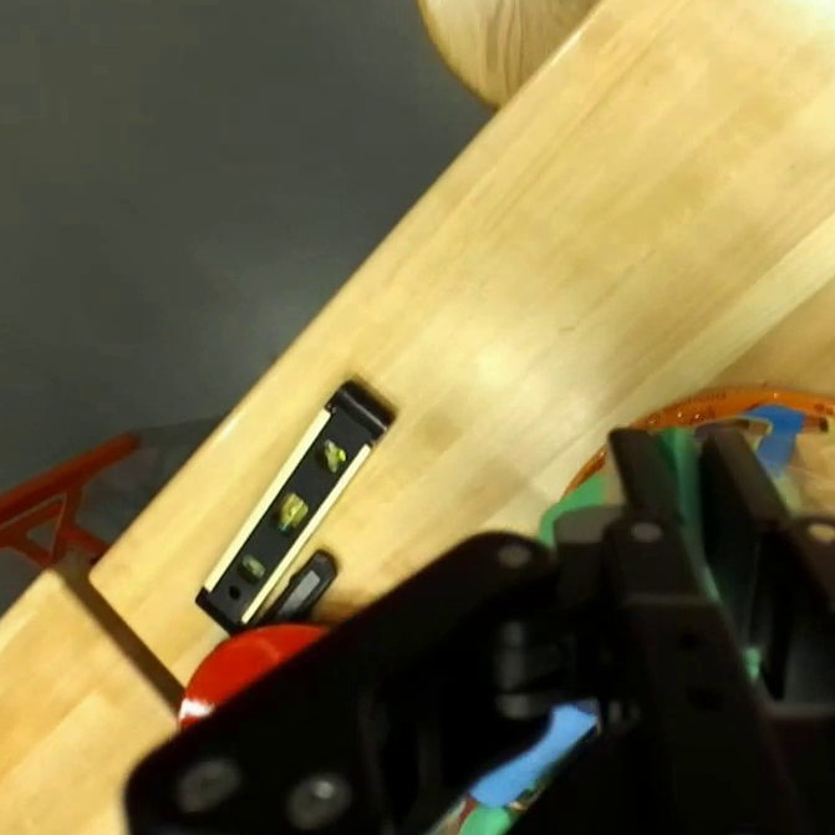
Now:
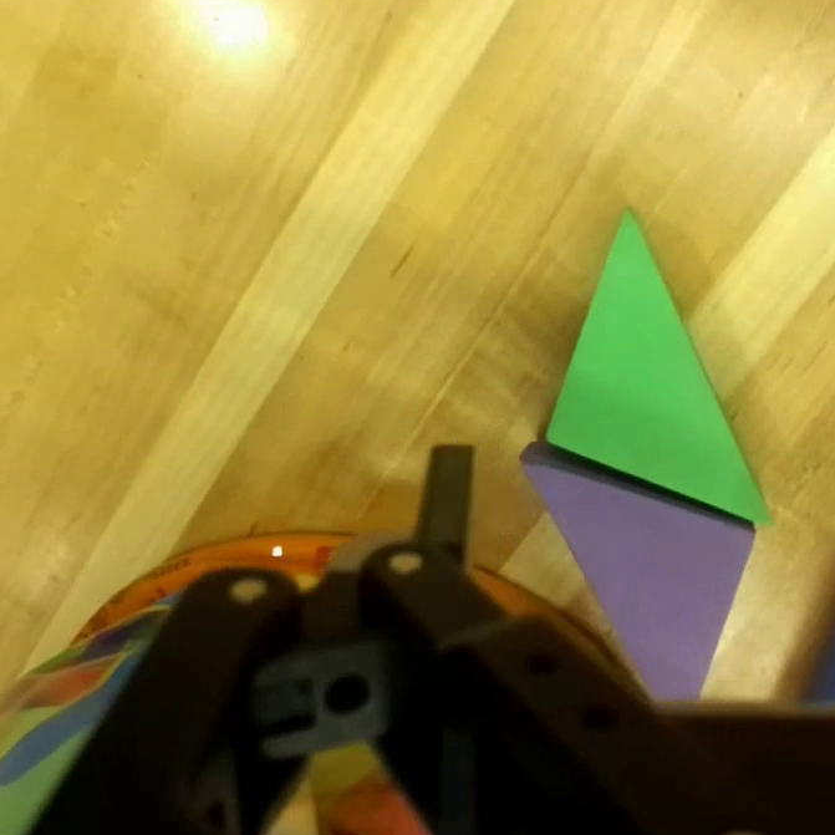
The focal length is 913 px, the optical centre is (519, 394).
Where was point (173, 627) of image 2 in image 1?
on the gripper
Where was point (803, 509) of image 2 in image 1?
out of view
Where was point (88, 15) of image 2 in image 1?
[758, 41]
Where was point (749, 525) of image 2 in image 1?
out of view
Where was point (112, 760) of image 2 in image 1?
on the gripper
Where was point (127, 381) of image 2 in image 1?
[709, 273]
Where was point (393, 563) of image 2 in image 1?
on the gripper
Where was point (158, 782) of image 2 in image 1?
on the gripper
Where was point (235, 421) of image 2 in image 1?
[777, 312]
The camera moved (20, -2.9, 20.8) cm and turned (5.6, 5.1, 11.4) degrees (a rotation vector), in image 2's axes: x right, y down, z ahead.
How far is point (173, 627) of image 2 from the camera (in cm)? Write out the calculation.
Same point in image 1: it moves with the camera, so can't triangulate
Estimated depth ≈ 10.3 cm
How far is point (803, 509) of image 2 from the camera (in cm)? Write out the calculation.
Same point in image 1: out of view, so can't triangulate
Estimated depth ≈ 30.9 cm
